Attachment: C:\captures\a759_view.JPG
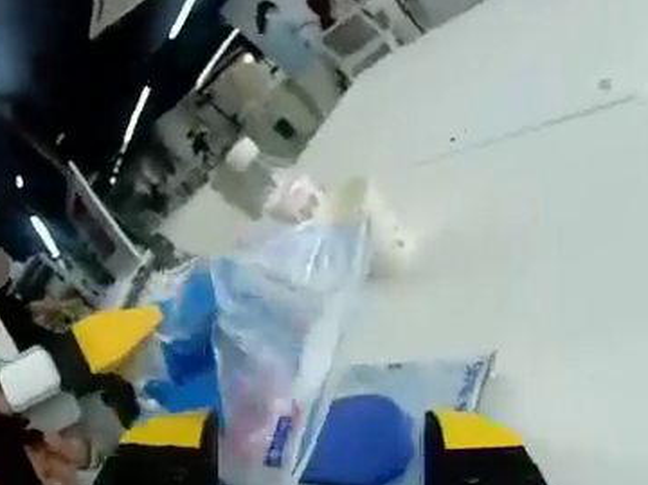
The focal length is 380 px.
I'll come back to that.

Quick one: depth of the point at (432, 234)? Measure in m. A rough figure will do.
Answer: 0.35
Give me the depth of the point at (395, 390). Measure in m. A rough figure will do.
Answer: 0.24
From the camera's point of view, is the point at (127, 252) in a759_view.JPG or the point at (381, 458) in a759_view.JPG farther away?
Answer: point at (127, 252) in a759_view.JPG
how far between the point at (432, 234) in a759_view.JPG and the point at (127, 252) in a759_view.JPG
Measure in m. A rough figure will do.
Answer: 0.60
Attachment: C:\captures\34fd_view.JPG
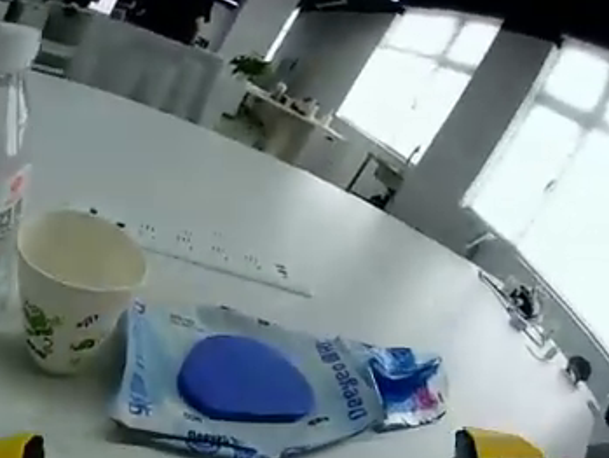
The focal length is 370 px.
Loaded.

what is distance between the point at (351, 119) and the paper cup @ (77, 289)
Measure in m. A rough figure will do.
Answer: 4.34
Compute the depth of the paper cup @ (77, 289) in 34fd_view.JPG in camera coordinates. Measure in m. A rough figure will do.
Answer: 0.14
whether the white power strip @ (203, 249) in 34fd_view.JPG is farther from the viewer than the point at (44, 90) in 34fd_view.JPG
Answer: nope
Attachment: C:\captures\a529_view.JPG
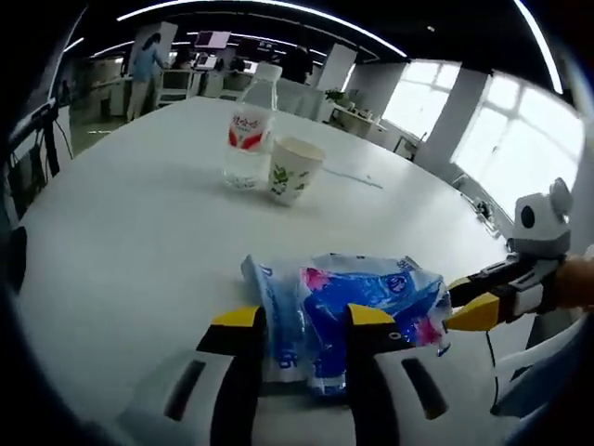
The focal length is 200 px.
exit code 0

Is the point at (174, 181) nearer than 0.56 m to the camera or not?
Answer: yep
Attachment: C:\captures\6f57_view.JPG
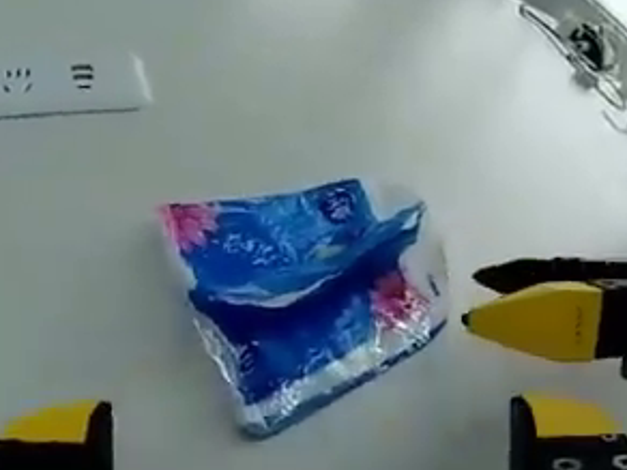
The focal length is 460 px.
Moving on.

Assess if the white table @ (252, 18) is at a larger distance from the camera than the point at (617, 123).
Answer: nope
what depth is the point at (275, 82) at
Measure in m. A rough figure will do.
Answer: 0.32
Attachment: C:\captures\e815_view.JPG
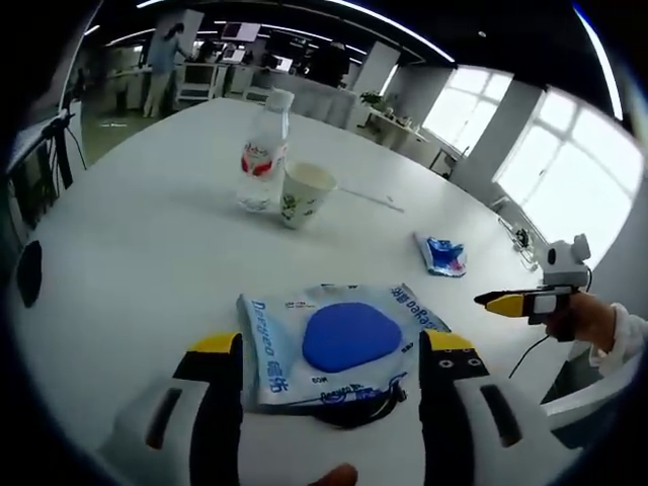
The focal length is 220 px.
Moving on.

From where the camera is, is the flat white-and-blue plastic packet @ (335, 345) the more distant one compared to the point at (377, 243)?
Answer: nope
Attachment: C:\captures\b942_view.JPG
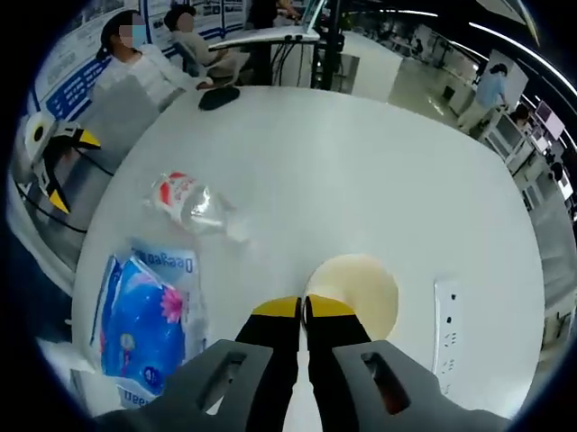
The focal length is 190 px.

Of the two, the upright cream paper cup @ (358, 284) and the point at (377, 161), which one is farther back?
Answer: point at (377, 161)
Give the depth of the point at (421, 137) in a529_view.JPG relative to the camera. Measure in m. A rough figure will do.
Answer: 2.59
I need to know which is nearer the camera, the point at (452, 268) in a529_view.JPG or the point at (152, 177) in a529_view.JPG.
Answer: point at (152, 177) in a529_view.JPG
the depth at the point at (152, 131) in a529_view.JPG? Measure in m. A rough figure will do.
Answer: 0.33
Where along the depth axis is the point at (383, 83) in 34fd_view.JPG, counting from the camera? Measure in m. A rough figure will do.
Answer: 3.96
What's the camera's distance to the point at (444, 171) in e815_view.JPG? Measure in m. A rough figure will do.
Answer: 2.72
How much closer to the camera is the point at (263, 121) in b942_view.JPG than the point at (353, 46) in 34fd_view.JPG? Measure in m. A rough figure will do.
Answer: 4.28
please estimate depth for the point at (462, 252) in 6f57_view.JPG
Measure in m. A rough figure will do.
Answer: 0.29
